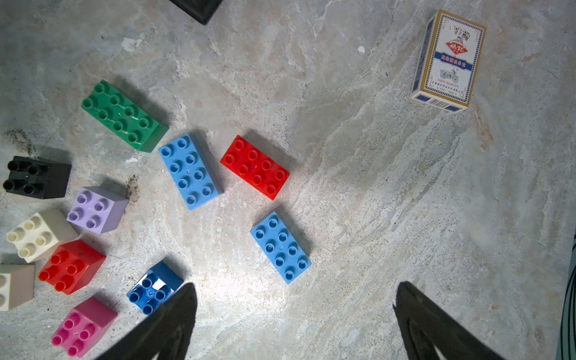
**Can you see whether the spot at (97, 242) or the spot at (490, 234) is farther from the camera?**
spot at (490, 234)

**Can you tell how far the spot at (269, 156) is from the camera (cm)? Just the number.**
21.8

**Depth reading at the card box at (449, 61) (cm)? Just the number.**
21.7

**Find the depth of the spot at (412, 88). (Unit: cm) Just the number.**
23.2

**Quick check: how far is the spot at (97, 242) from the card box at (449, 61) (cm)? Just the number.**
40.6

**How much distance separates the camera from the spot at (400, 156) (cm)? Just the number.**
23.1

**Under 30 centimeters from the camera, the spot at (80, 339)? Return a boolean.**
true

